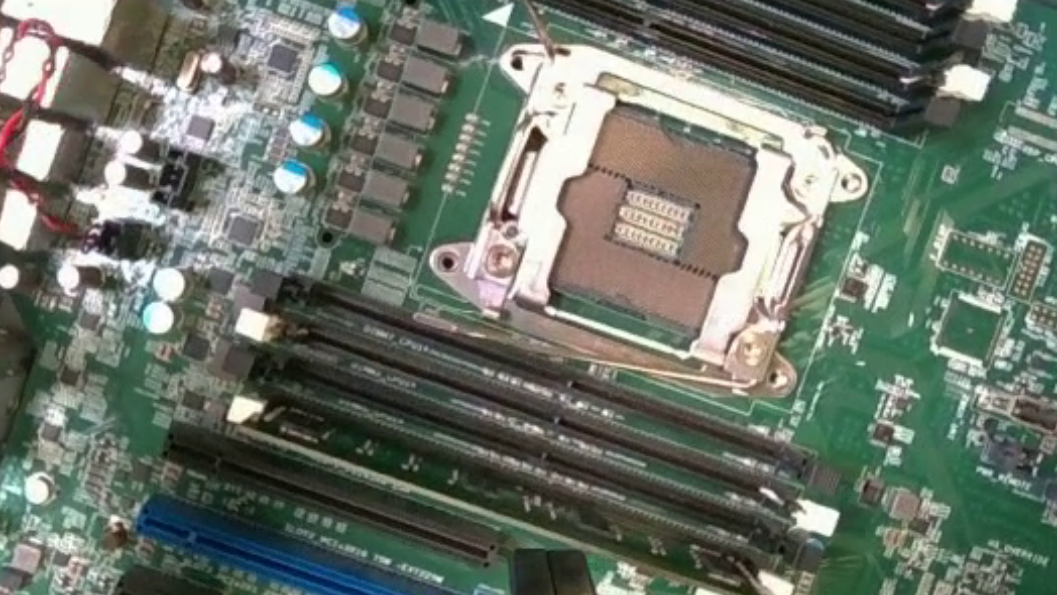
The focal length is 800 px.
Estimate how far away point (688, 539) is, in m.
0.209
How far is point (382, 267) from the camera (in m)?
0.211
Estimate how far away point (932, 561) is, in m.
0.215
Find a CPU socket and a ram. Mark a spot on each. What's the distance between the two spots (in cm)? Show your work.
CPU socket: at (664, 214), depth ≈ 21.2 cm
Ram: at (511, 477), depth ≈ 20.7 cm
Offset in the image plane ≈ 8.0 cm
Depth offset = 21.2 - 20.7 = 0.5 cm
Straight-line distance = sqrt(offset in the image plane^2 + depth offset^2) = sqrt(8.0^2 + 0.5^2) = 8.0 cm
